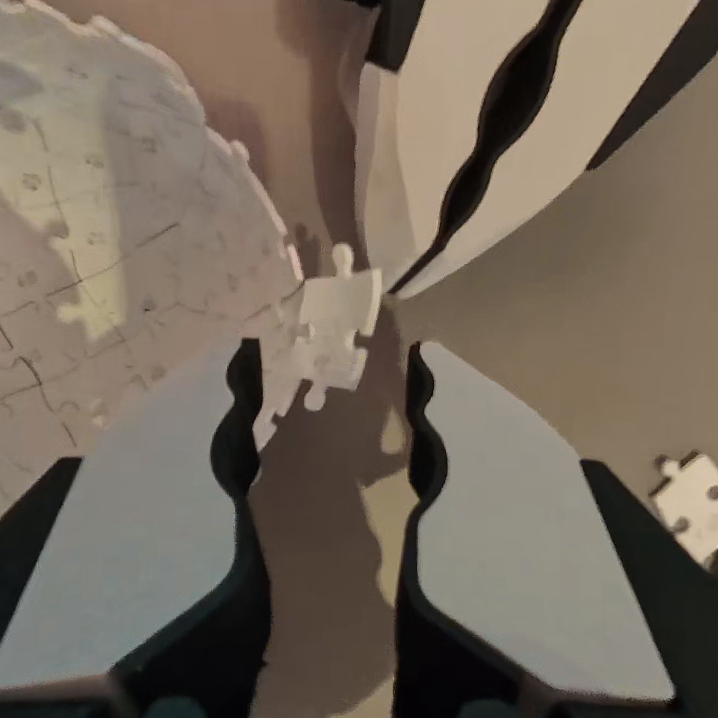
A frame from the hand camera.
Tell me if the point at (241, 553) is nearer to the camera than 36 mm. Nope
Tell me if the point at (109, 117) is nearer to the camera than 50 mm. Nope
Tell me if the point at (55, 448) is nearer to the camera than 200 mm. Yep
Tell me if the point at (478, 351) is nearer to the camera than 500 mm. Yep
Tell me if the point at (225, 112) is nearer to the camera than 400 mm. Yep
Tell me if the point at (515, 439) is nearer to the camera than 200 mm. Yep
Report the point-to-point distance between the point at (109, 117) and the point at (515, 439). About 93 mm
